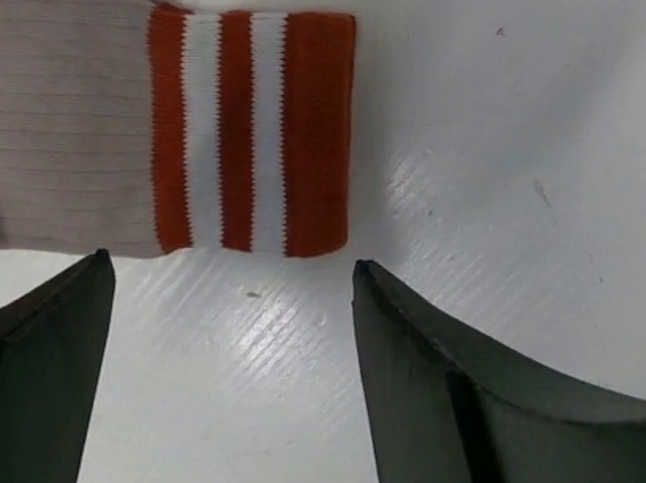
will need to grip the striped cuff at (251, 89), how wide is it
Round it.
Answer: Probably around 6 cm.
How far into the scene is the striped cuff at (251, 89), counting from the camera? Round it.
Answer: Roughly 17 cm from the viewpoint.
